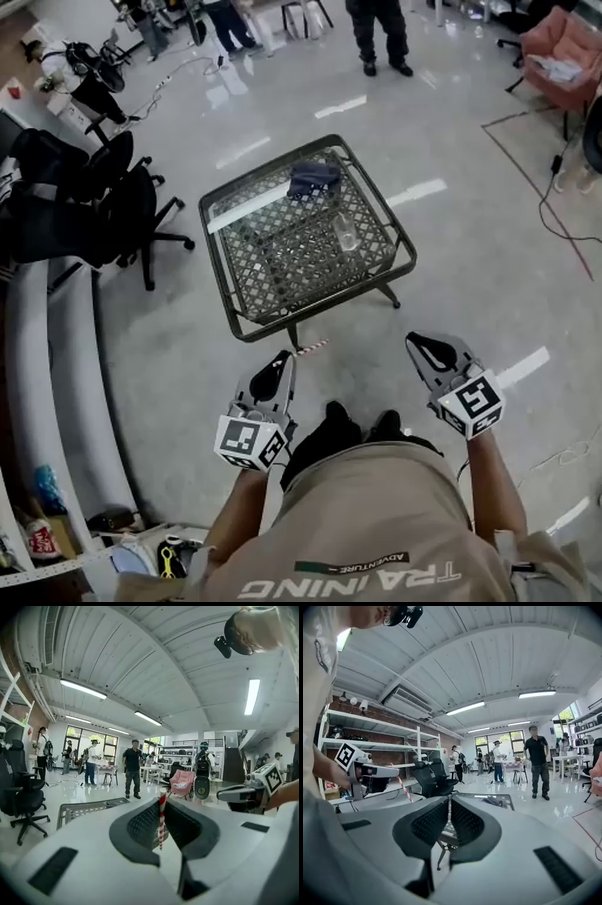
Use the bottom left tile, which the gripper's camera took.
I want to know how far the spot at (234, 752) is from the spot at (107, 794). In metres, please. Approximately 8.83 m.
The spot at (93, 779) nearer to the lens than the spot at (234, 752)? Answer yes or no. Yes.
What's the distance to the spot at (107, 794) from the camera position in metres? Approximately 2.47 m.
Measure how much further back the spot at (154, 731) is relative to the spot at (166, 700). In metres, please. Approximately 2.92 m.
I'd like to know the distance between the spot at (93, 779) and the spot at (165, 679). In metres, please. Approximately 3.58 m.
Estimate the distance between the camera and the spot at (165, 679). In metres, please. Approximately 1.62 m.
